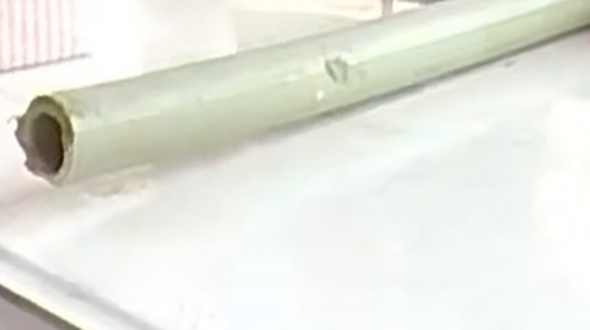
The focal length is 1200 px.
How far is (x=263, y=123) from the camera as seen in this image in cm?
29.3

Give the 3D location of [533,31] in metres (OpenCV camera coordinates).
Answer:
(0.071, -0.040, 0.371)

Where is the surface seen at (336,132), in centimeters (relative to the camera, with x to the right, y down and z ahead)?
(1.0, -0.8, 30.8)

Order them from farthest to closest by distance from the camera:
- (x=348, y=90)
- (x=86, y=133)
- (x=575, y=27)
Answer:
(x=575, y=27) > (x=348, y=90) > (x=86, y=133)

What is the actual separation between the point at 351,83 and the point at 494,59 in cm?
7.3

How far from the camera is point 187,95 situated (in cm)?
27.3

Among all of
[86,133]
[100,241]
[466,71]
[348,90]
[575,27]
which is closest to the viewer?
[86,133]

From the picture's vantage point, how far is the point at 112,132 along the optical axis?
0.832 ft

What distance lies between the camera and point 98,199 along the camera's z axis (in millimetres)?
268

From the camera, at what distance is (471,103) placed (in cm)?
34.1

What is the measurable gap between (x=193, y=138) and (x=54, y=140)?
37 mm

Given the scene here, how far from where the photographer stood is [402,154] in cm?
32.4

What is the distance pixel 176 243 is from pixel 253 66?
1.90 inches

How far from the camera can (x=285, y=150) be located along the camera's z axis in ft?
0.972

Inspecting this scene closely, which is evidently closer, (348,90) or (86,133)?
(86,133)

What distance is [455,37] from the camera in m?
0.345

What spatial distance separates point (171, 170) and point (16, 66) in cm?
11.0

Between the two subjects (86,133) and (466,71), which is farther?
(466,71)

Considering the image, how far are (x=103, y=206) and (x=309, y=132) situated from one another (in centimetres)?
6.0

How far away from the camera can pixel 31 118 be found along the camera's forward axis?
10.04 inches

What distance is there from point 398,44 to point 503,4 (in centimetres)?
4.7

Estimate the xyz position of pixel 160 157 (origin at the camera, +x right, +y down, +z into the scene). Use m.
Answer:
(-0.031, -0.002, 0.273)
